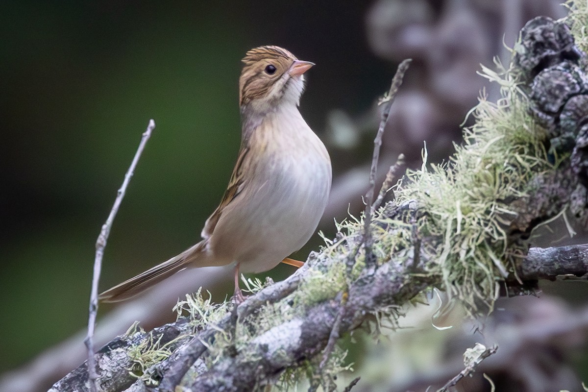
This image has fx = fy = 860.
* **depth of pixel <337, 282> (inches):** 12
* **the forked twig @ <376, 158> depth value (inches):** 11
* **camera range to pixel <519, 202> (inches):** 12
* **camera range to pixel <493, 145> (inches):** 12
